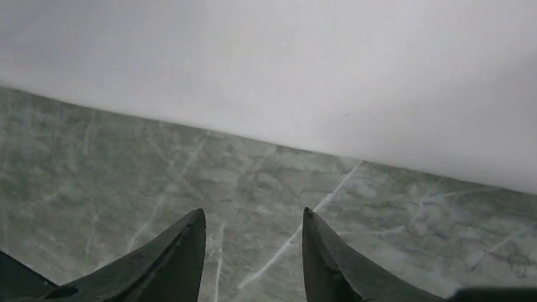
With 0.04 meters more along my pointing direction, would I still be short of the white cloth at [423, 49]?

yes

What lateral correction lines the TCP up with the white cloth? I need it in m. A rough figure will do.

0.07 meters to the right

